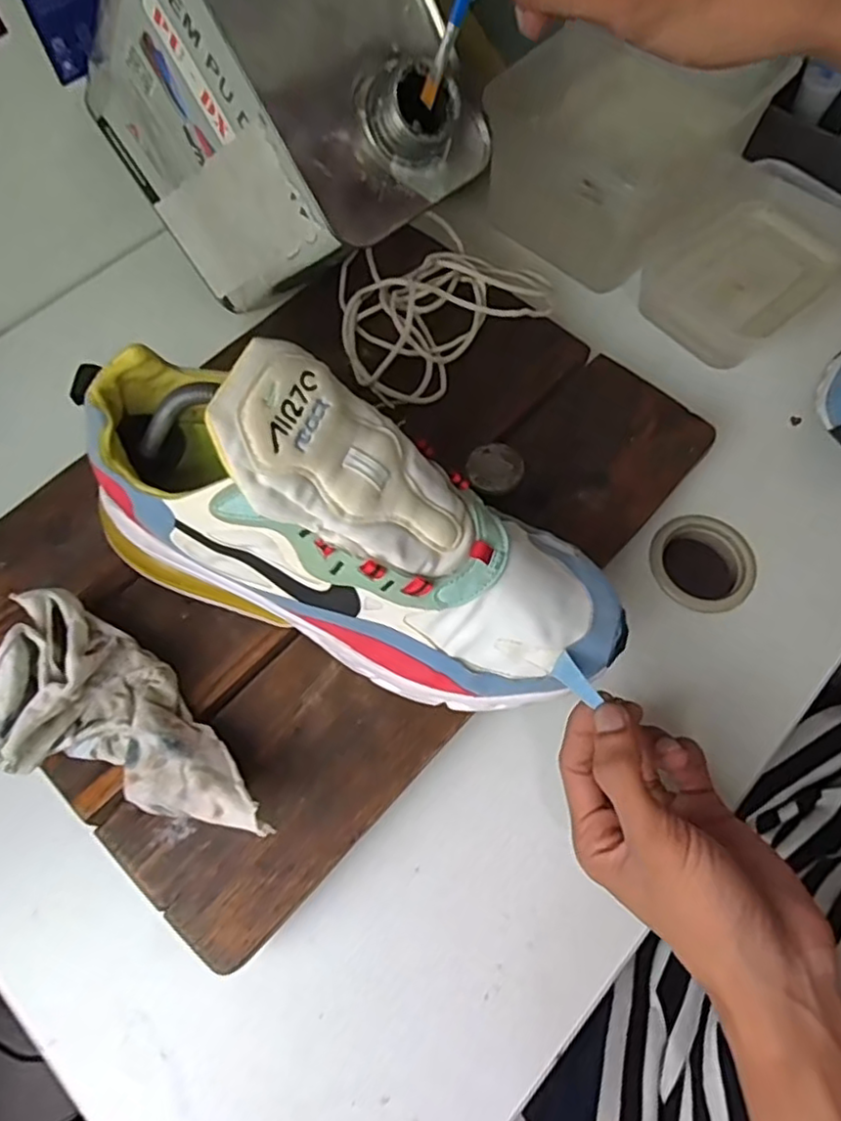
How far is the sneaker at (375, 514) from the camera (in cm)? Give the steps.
Opposite edges: (71, 387), (625, 645)
Real span parallel to the image plane ≈ 26.7 cm
Apparent span = √((625 - 71)² + (645 - 387)²) = 611 px
Focal length ≈ 640 px
Distance from the camera = focal length × real span / apparent span = 640 × 26.7 / 611 = 28.0 cm
